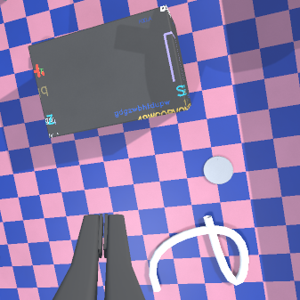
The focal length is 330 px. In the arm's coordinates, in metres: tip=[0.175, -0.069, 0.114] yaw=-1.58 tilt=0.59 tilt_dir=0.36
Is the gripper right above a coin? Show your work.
Coin: at (218, 170)
Spot straight below the gripper: (155, 151)
Error right in the image ≈ 0.053 m
Error up in the image ≈ -0.015 m
Image right, in the arm's axes = (cos(yaw), sin(yaw)) = (cos(-1.58), sin(-1.58)) = (-0.009, -1.000)
Image up, in the arm's axes = (-sin(yaw), cos(yaw)) = (1.000, -0.009)
Move = error right × image right + error up × image up = 0.053 × (-0.009, -1.000) + (-0.015) × (1.000, -0.009) = (-0.015, -0.053) m
Target = tip + move = (0.175, -0.069) + (-0.015, -0.053) = (0.160, -0.122) m
Distance to move = √((-0.015)² + (-0.053)²) = 0.055 m
Lined up (within 0.02 m)? 0.055 ≥ 0.02, so no
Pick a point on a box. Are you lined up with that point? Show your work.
Box: at (111, 74)
Spot straight below the gripper: (155, 151)
Error right in the image ≈ -0.019 m
Error up in the image ≈ 0.064 m
Image right, in the arm's axes = (cos(yaw), sin(yaw)) = (cos(-1.58), sin(-1.58)) = (-0.009, -1.000)
Image up, in the arm's axes = (-sin(yaw), cos(yaw)) = (1.000, -0.009)
Move = error right × image right + error up × image up = -0.019 × (-0.009, -1.000) + 0.064 × (1.000, -0.009) = (0.064, 0.018) m
Target = tip + move = (0.175, -0.069) + (0.064, 0.018) = (0.239, -0.051) m
Distance to move = √(0.064² + 0.018²) = 0.066 m
Lined up (within 0.02 m)? 0.066 ≥ 0.02, so no
